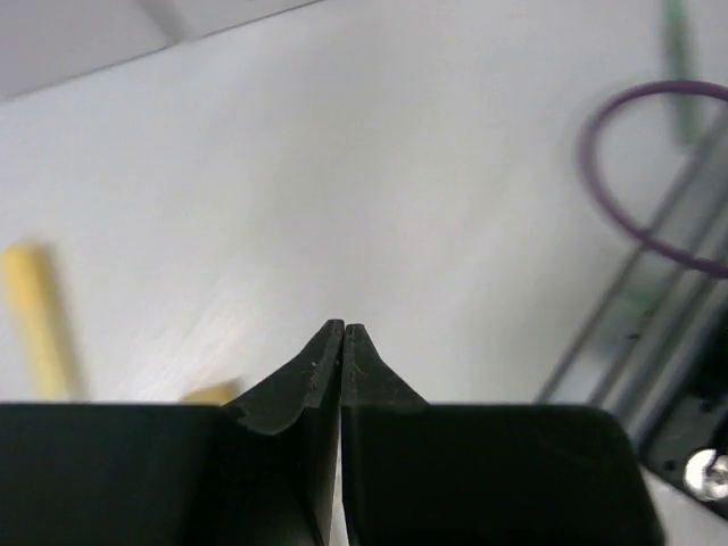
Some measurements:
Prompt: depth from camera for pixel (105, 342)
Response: ~293 millimeters

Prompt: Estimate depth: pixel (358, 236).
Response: ~284 millimeters

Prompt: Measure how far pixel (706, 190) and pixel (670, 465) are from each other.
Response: ~167 millimeters

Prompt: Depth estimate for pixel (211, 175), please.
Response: ~295 millimeters

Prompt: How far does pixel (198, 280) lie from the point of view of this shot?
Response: ~291 millimeters

